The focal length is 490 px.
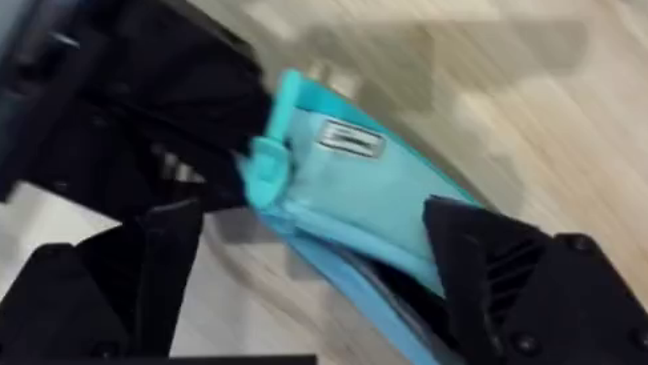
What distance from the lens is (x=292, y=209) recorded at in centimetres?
21.0

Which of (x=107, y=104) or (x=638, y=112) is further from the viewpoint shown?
(x=638, y=112)

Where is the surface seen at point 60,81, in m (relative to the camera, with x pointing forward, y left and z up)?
(0.153, 0.084, 0.032)

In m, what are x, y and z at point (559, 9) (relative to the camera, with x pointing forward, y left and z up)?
(0.276, -0.132, 0.097)

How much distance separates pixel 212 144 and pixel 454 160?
0.156 meters

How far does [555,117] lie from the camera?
289 millimetres

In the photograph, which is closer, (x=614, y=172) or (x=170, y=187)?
(x=170, y=187)

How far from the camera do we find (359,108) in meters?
0.293

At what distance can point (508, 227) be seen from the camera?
15.7cm

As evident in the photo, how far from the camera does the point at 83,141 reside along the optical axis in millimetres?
176

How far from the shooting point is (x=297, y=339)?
327 mm

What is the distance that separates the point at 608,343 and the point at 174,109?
15.4cm

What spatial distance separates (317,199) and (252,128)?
0.139 feet

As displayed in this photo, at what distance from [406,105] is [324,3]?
0.077 m

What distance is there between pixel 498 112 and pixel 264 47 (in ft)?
0.472

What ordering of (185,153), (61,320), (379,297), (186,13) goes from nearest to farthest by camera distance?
(61,320) → (186,13) → (185,153) → (379,297)

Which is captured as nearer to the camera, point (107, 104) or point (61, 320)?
point (61, 320)

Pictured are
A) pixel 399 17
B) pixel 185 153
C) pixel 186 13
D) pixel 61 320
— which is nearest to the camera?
pixel 61 320

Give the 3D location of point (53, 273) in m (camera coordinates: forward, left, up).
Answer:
(0.131, 0.074, -0.025)

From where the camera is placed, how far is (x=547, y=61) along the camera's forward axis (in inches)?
11.12

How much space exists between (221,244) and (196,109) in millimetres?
147

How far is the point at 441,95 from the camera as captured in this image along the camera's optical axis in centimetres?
28.9

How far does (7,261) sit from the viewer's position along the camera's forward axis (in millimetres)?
327
